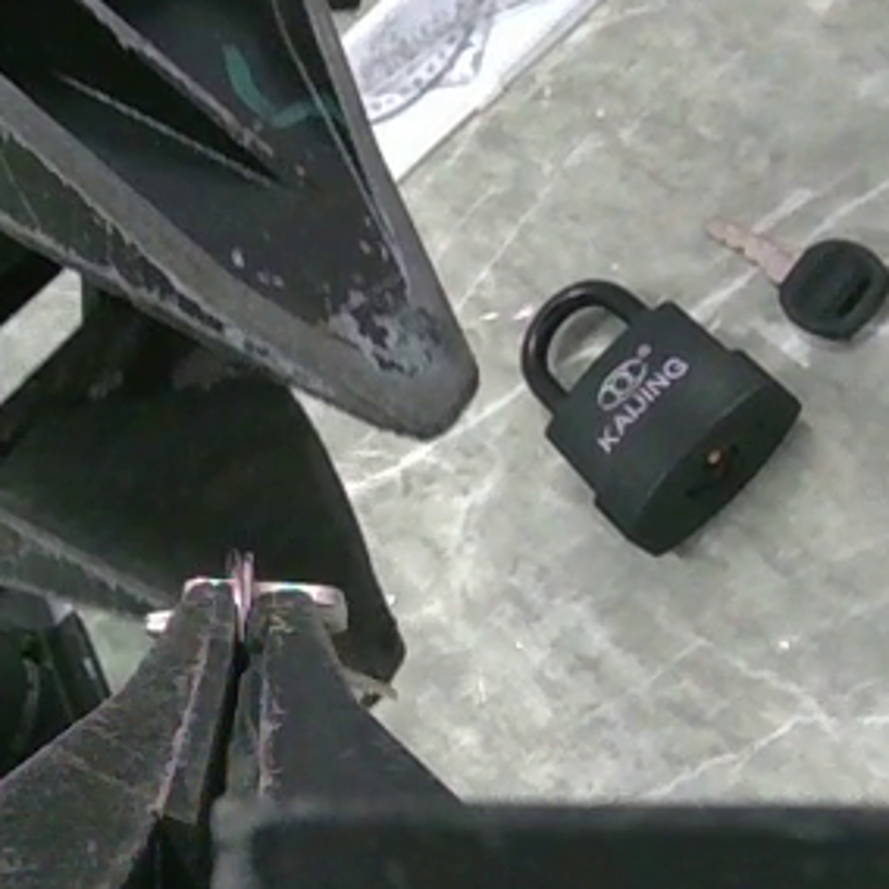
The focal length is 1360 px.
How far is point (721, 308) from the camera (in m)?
0.394
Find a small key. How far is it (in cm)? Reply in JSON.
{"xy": [834, 283], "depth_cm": 36.7}
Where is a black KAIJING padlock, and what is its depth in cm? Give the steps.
Pixel: (677, 414)
Edge pixels: (573, 465), (706, 332)
Span in the image = √((706 - 573)² + (465 - 332)²) = 188 px
Physical span ≈ 5.1 cm
Distance from the camera = focal length · physical span / span in the image = 1360 · 5.1 / 188 = 36.9 cm
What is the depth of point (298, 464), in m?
0.216
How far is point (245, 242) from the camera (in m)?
0.159
